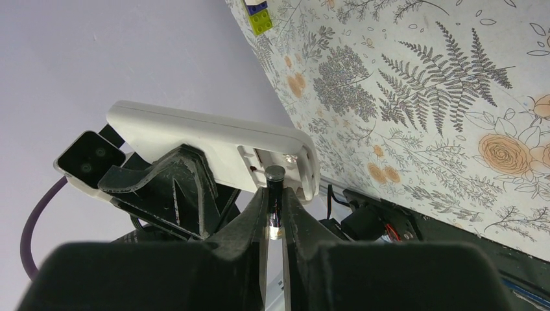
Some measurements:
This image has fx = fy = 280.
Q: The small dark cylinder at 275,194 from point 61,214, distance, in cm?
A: The small dark cylinder at 275,194 and point 61,214 sit about 70.3 cm from each other.
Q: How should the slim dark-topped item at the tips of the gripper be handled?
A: Grip it gently but firmly around its sides so that it doesn't slip or fall.
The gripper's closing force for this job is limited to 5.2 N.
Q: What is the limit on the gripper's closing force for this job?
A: The closing force is limited to 5.2 N.
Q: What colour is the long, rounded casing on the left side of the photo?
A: The long, rounded casing is white.
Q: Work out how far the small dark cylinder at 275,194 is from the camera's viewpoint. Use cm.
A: From where the picture was taken, the small dark cylinder at 275,194 is about 13.8 cm away.
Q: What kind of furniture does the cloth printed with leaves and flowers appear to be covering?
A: Table
